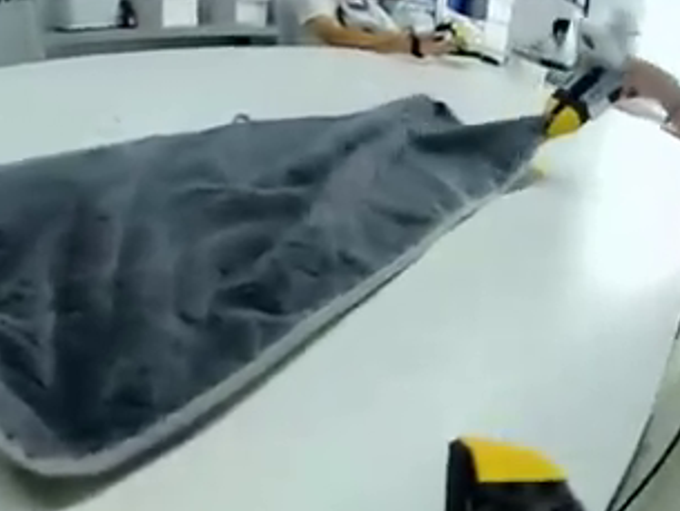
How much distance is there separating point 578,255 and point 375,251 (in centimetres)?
21.5

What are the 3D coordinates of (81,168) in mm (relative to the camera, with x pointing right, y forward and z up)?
(-216, 348, 74)

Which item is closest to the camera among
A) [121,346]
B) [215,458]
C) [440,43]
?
[215,458]

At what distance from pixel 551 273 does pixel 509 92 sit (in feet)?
3.254

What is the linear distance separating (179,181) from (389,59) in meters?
1.156

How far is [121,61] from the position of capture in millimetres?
894

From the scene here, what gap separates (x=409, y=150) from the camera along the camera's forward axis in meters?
0.517

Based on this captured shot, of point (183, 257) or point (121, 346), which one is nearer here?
point (121, 346)

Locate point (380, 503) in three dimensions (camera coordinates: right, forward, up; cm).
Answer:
(2.2, 17.2, -9.9)

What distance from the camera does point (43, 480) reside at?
5.55 inches

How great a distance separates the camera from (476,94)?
3.418 feet

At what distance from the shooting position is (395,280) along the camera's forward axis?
1.031ft

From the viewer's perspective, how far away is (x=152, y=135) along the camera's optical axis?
44.4cm

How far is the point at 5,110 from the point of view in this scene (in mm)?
518

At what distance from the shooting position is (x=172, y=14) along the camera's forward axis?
6.979 ft

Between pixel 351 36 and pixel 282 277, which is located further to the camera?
pixel 351 36

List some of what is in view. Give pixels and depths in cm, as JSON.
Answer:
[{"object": "towel", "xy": [168, 264], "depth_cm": 26.0}]

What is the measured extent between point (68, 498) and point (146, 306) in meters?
0.110
